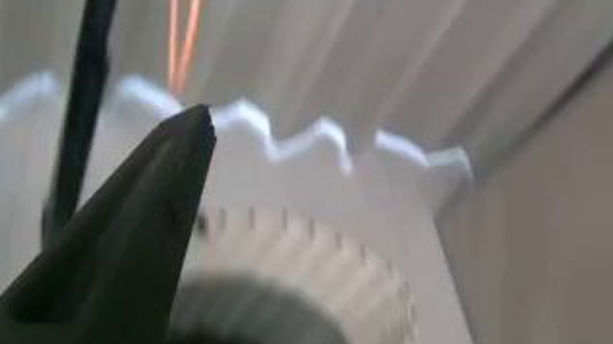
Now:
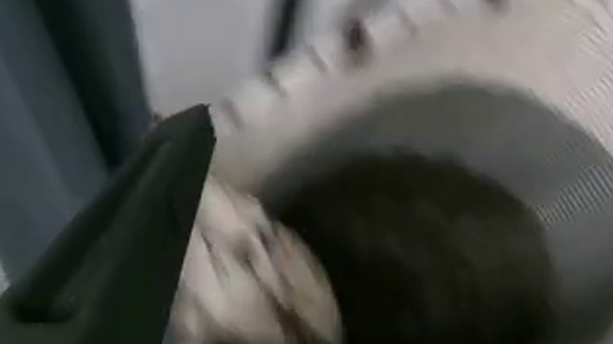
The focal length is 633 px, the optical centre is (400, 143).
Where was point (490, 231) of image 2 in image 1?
out of view
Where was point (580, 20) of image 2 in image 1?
[272, 230]
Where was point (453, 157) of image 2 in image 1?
[210, 327]
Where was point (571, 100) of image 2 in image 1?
[283, 277]
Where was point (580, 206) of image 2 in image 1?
out of view
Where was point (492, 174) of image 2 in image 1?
[243, 334]
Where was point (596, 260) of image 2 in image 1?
out of view
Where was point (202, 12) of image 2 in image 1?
out of view
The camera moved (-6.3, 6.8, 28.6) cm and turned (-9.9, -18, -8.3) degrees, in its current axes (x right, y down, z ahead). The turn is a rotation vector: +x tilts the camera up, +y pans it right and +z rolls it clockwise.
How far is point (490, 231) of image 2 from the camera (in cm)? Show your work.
Same point in image 1: out of view, so can't triangulate
Depth by eye: about 81.1 cm
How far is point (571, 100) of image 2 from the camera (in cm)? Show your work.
Same point in image 1: (283, 277)
Lens distortion: small
Without the rotation = (283, 277) rotated by (9.9, 18, 8.3) degrees = (474, 161)
Parallax in x = 474 - 571 = -97 px
Pixels from centre = 474 - 400 = 74 px
Depth = (focal length * move right - pixels from centre * move ahead) / parallax = (633 * (-6.3) - 74 * 28.6) / (-97) = (-3987.9 - 2116.4) / (-97) = -6104.3 / (-97) = 62.9 cm
